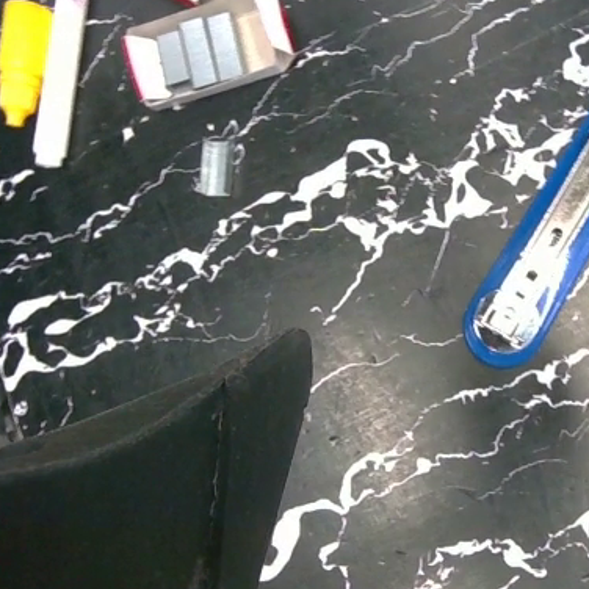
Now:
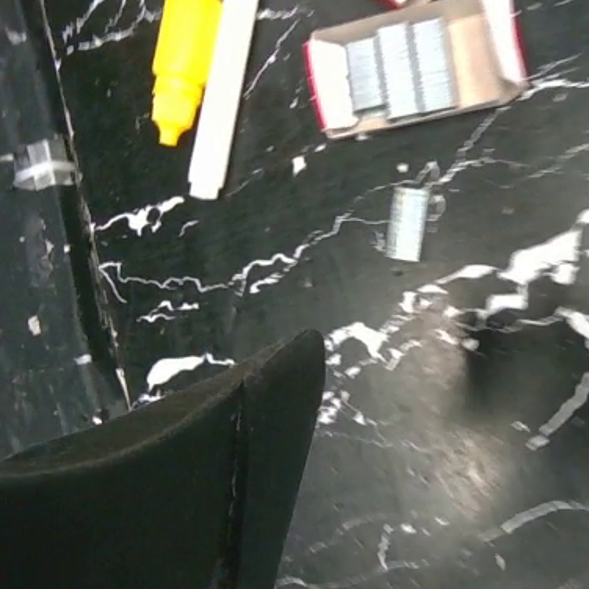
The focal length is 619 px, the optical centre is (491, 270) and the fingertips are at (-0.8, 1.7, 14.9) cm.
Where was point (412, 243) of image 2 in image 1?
[221, 182]
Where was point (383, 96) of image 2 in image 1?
[188, 73]
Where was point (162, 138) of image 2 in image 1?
[8, 121]
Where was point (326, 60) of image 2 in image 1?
[141, 50]
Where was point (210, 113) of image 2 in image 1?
[49, 98]
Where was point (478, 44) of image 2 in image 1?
[259, 29]
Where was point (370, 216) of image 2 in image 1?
[188, 166]
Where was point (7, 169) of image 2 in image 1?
out of view
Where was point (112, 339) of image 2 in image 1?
out of view
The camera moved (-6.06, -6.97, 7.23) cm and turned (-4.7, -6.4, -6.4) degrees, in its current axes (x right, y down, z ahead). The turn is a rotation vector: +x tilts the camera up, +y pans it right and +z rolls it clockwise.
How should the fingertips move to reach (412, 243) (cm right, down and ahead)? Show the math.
In image 1: (221, 182)
Lens distortion: small
Corrected for the turn = (221, 182) rotated by (4.7, 6.4, 6.4) degrees = (310, 109)
Parallax in y = 109 - 243 = -134 px
Pixels from centre = 109 - 270 = -161 px
Depth = (focal length * move down - pixels from centre * move ahead) / parallax = (619 * (-6.97) - (-161) * 7.23) / (-134) = (-4314.43 - (-1164.03)) / (-134) = -3150.4 / (-134) = 23.5 cm
Right of the camera = (x - centre x) * depth / focal length = (412 - 491) * 23.5 / 619 = -3.0 cm
Down from the camera = (y - centre y) * depth / focal length = (243 - 270) * 23.5 / 619 = -1.0 cm
Offset = (right, down, depth) - fingertips = (-3.0, -1.0, 23.5) - (-0.8, 1.7, 14.9) = (-2.2, -2.7, 8.6) cm
Between the fingers? no
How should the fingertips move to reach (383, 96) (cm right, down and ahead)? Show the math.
In image 1: (188, 73)
Lens distortion: small
Corrected for the turn = (188, 73) rotated by (4.7, 6.4, 6.4) degrees = (287, -3)
Parallax in y = -3 - 96 = -99 px
Pixels from centre = -3 - 270 = -273 px
Depth = (focal length * move down - pixels from centre * move ahead) / parallax = (619 * (-6.97) - (-273) * 7.23) / (-99) = (-4314.43 - (-1973.79)) / (-99) = -2340.64 / (-99) = 23.6 cm
Right of the camera = (x - centre x) * depth / focal length = (383 - 491) * 23.6 / 619 = -4.1 cm
Down from the camera = (y - centre y) * depth / focal length = (96 - 270) * 23.6 / 619 = -6.6 cm
Offset = (right, down, depth) - fingertips = (-4.1, -6.6, 23.6) - (-0.8, 1.7, 14.9) = (-3.3, -8.3, 8.7) cm
Between the fingers? no
